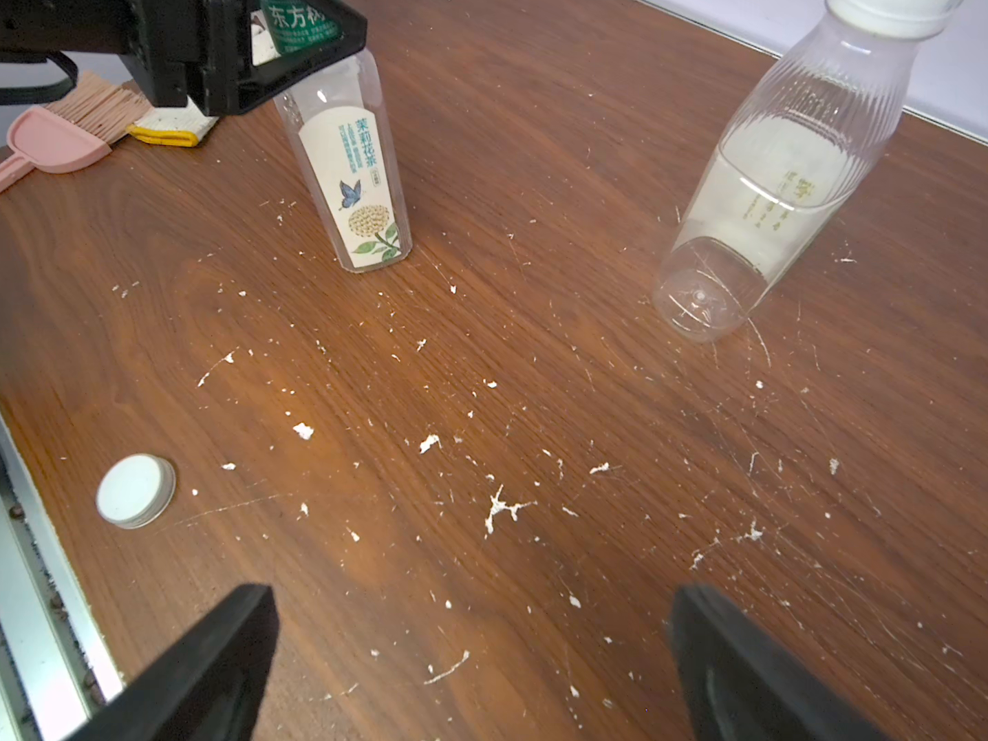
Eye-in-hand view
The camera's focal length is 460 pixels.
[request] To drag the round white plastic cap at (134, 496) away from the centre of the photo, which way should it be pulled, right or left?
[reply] left
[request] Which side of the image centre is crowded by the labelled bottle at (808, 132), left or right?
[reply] right
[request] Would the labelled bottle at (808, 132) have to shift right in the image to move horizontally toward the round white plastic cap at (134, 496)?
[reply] no
